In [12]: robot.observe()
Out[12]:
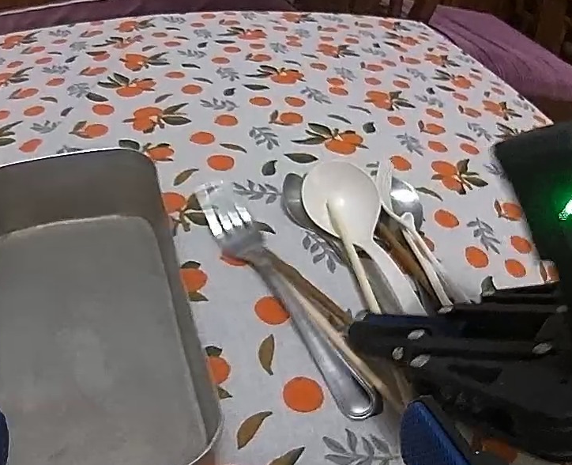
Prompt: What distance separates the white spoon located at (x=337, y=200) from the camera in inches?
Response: approximately 13.4 in

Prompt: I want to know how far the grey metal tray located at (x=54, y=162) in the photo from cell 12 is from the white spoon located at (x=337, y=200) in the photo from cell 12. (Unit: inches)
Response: approximately 7.6 in

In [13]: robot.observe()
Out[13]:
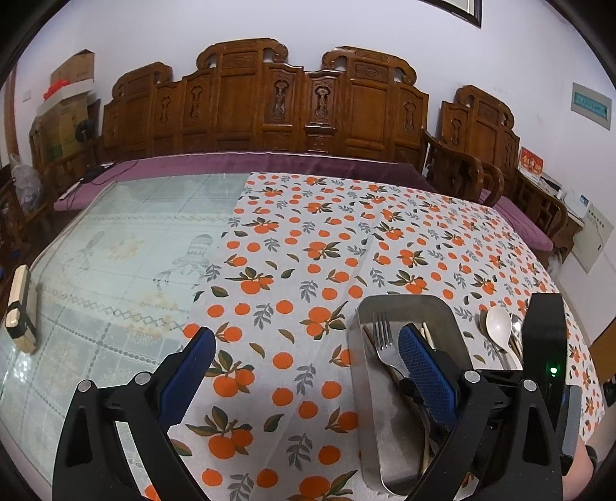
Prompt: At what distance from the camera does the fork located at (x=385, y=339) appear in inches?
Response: approximately 10.3 in

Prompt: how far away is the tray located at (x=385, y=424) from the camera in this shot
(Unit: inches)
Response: approximately 7.5 in

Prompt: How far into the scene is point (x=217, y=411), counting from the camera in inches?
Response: approximately 7.5 in

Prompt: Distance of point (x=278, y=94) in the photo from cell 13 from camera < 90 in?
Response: yes

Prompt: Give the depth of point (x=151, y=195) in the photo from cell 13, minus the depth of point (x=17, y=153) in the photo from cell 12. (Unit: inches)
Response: 5.8 in

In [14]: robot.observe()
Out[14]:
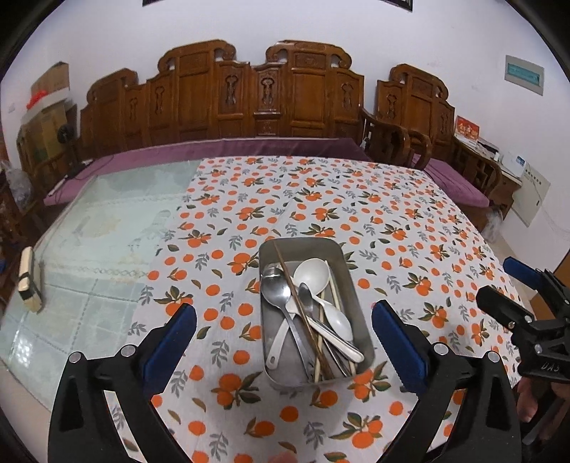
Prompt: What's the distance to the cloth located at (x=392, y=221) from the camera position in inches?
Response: approximately 18.4 in

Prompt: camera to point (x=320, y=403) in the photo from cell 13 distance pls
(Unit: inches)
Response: approximately 8.3 in

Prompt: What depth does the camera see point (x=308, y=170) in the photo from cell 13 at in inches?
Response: approximately 37.0 in

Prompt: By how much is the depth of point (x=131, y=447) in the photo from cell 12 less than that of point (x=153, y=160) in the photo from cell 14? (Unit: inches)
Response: 29.8 in

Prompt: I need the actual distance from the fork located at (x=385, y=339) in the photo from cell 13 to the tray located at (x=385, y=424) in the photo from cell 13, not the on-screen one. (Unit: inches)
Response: approximately 4.1 in

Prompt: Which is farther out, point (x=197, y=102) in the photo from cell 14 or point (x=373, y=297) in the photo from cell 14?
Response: point (x=197, y=102) in the photo from cell 14

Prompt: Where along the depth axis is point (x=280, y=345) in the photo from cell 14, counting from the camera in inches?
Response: approximately 9.7 in

